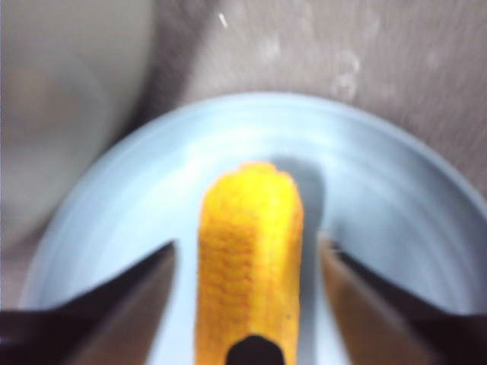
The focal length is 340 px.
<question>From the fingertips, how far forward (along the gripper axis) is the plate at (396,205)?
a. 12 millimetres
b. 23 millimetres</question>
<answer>a</answer>
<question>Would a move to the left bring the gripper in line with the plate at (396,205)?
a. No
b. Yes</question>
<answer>a</answer>
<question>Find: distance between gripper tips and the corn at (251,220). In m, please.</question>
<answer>0.017 metres.</answer>
